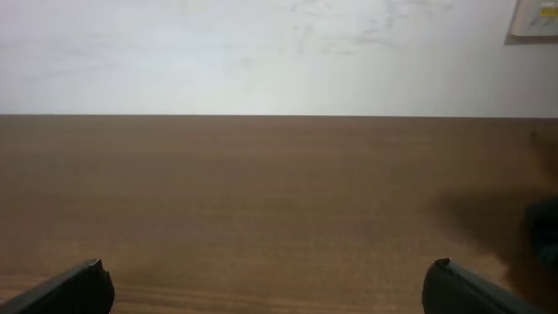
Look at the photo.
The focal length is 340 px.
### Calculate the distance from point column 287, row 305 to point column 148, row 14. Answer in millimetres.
495mm

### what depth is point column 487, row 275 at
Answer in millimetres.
312mm

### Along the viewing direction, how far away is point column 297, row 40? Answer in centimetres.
56.6cm

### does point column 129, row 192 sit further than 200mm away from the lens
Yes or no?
yes

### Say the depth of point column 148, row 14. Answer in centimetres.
54.8cm

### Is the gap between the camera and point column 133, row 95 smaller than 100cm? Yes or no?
yes

